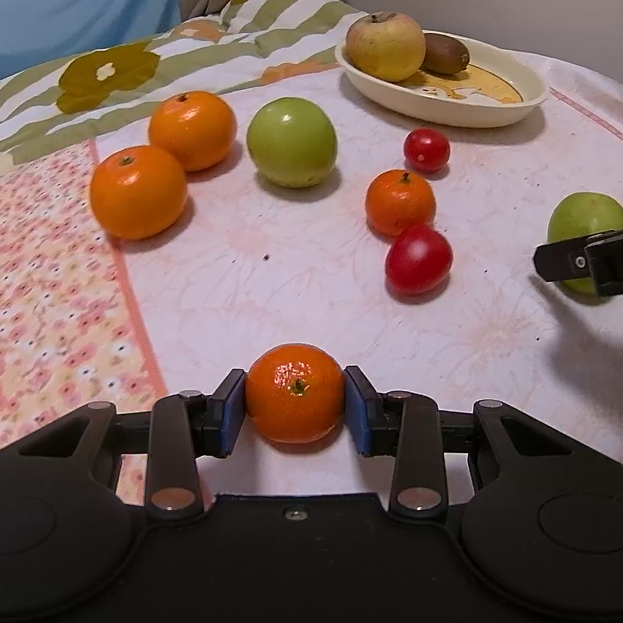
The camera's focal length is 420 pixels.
If the two objects were slid sideways until they lined up along the camera's line of sight, which would be blocked from view, the orange seen at (296, 384) or the green apple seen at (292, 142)? the green apple
Would the camera flash's light be weaker by the time it reached the green apple than at the orange seen at (296, 384)? yes
If the small red tomato seen at (420, 255) were in the middle of the frame, which direction, right or left, would the camera turn to put the green apple there instead? left
Scanning the photo from top to bottom, do you reach the small red tomato seen at (420, 255) after the green apple? yes
Suppose the frame were flipped horizontally; would the orange seen at (296, 384) then be leftward of the small red tomato seen at (420, 255)? no
